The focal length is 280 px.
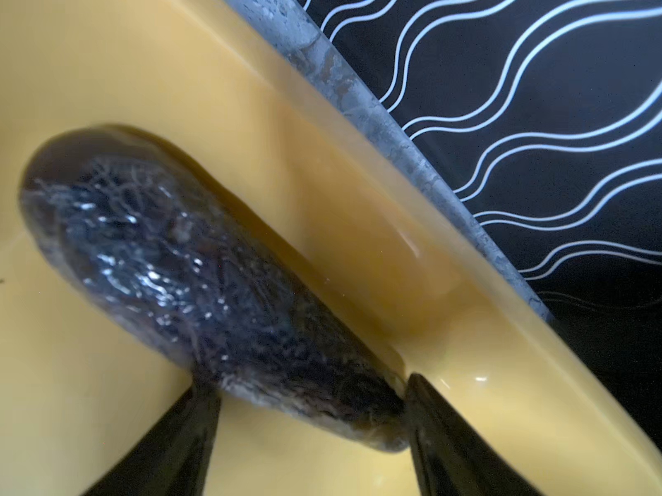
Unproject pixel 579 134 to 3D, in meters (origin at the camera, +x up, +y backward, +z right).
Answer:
(0.054, -0.148, 0.124)

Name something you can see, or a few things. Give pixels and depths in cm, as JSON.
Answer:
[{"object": "eggplant", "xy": [186, 275], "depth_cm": 6.3}, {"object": "yellow tray", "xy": [48, 386], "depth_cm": 7.6}]

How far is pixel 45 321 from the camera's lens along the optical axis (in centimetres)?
7.7

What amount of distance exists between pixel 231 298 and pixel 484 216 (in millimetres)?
197

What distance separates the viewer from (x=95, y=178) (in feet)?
0.19

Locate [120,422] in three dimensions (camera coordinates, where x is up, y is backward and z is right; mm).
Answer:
(-50, -83, -65)

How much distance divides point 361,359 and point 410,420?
0.03m

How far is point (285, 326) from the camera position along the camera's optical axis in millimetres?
76

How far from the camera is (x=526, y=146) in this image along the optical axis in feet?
0.54

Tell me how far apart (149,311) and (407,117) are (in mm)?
182

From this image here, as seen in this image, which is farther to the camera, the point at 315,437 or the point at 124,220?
the point at 315,437

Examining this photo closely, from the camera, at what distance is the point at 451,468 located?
7.0cm

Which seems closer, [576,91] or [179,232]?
[179,232]

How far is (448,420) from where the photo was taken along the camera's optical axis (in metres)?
0.07

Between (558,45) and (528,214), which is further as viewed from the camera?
(528,214)

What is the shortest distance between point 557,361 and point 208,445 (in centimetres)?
10.2

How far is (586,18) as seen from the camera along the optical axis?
0.392 ft

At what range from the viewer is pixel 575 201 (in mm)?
171
